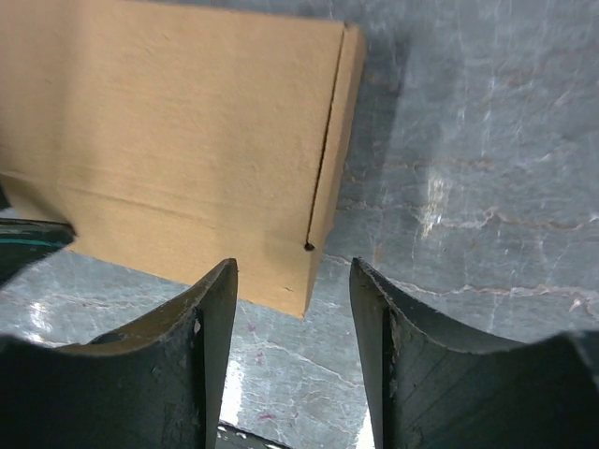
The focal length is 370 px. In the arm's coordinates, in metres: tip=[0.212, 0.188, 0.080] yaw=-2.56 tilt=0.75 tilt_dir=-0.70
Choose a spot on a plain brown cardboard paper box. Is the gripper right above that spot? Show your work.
Plain brown cardboard paper box: at (180, 131)
Spot straight below the gripper: (301, 259)
Gap right in the picture ≈ -0.054 m
Gap up in the picture ≈ 0.057 m
Picture right, in the arm's axes = (cos(yaw), sin(yaw)) = (cos(-2.56), sin(-2.56)) = (-0.836, -0.549)
Picture up, in the arm's axes = (-sin(yaw), cos(yaw)) = (0.549, -0.836)
Move = gap right × picture right + gap up × picture up = -0.054 × (-0.836, -0.549) + 0.057 × (0.549, -0.836) = (0.076, -0.018) m
Target = tip + move = (0.212, 0.188) + (0.076, -0.018) = (0.288, 0.170) m
Distance to move = √(0.076² + (-0.018)²) = 0.078 m
Lined up (within 0.02 m)? 0.078 ≥ 0.02, so no
